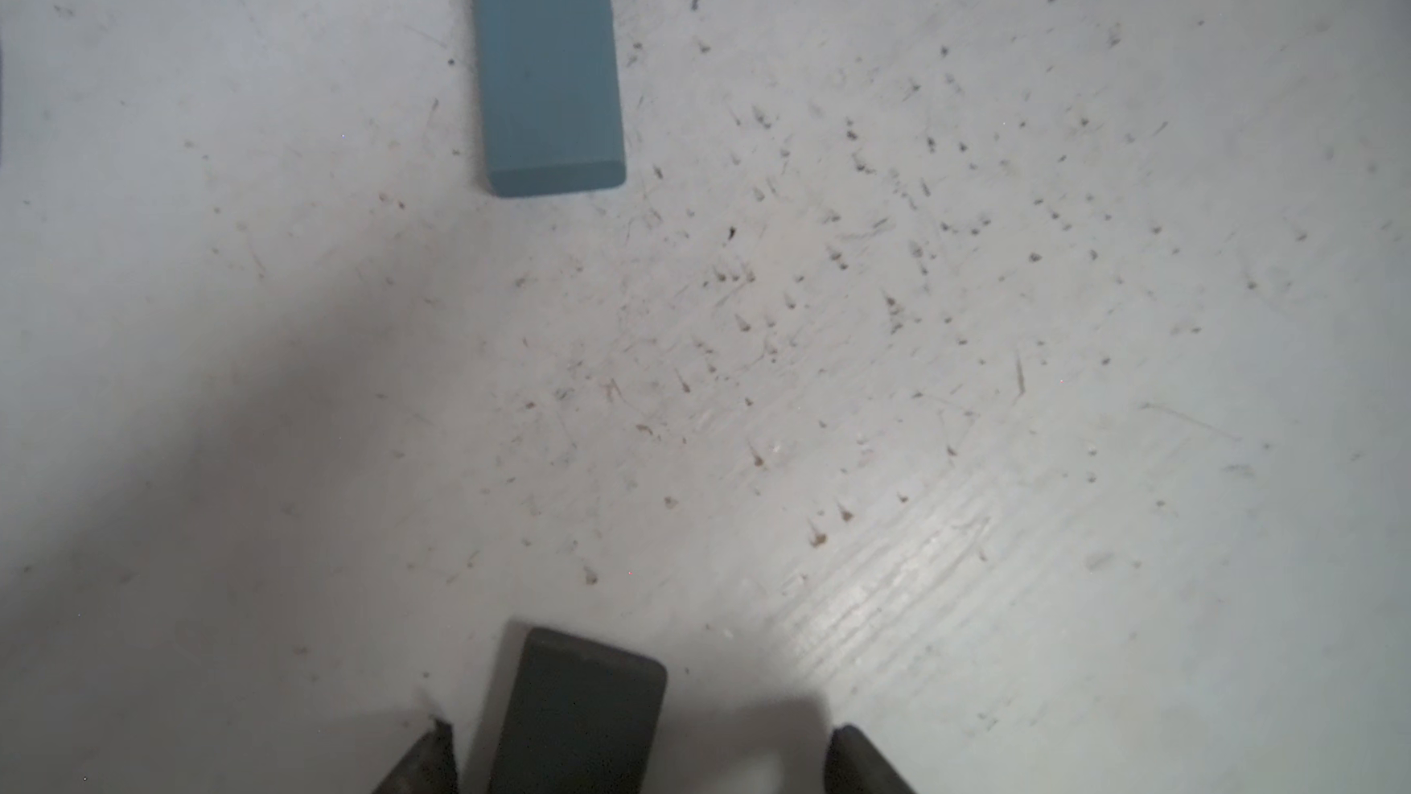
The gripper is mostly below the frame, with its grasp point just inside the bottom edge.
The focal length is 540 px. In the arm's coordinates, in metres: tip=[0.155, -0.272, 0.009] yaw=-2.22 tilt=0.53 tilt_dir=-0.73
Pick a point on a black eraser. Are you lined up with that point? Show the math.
Black eraser: pixel (563, 786)
Going straight down, the gripper lands at: (635, 752)
Gap right in the picture ≈ -0.012 m
Gap up in the picture ≈ -0.001 m
Picture right, in the arm's axes = (cos(yaw), sin(yaw)) = (cos(-2.22), sin(-2.22)) = (-0.605, -0.797)
Picture up, in the arm's axes = (-sin(yaw), cos(yaw)) = (0.797, -0.605)
Move = gap right × picture right + gap up × picture up = -0.012 × (-0.605, -0.797) + (-0.001) × (0.797, -0.605) = (0.006, 0.010) m
New position = tip + move = (0.155, -0.272) + (0.006, 0.010) = (0.161, -0.262) m
Distance to move = √(0.006² + 0.010²) = 0.012 m
Lined up (within 0.02 m)? 0.012 < 0.02, so yes
